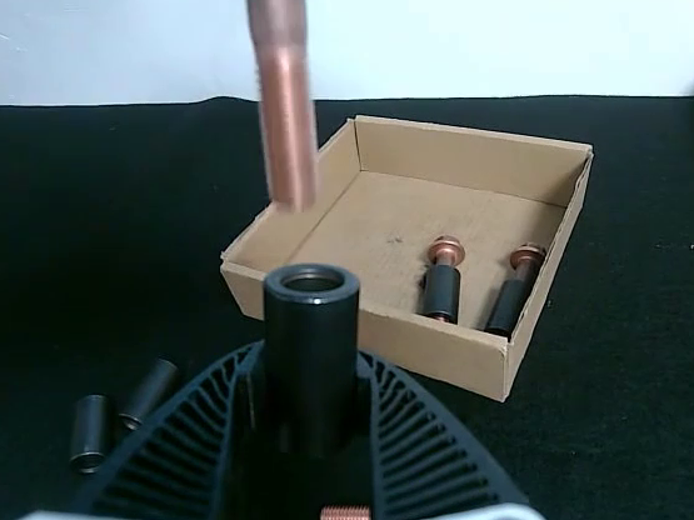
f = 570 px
how far is it the cardboard box at pixel 392,216 to the upright black sleeve at pixel 310,329
A. 181 millimetres
B. 258 millimetres
C. 367 millimetres

B

Checking: how far is the upright black sleeve at pixel 310,329 from my camera right now?
A. 111 millimetres
B. 983 millimetres
C. 476 millimetres
D. 230 millimetres

A

At what distance from the camera does the cardboard box at pixel 392,216 appear?
A. 363 millimetres
B. 182 millimetres

A

How far away from the viewer does pixel 602,170 sit?
A. 695 millimetres
B. 370 millimetres

B

Of pixel 624,261 and pixel 251,126, which sits deeper in the scene?
A. pixel 251,126
B. pixel 624,261

A

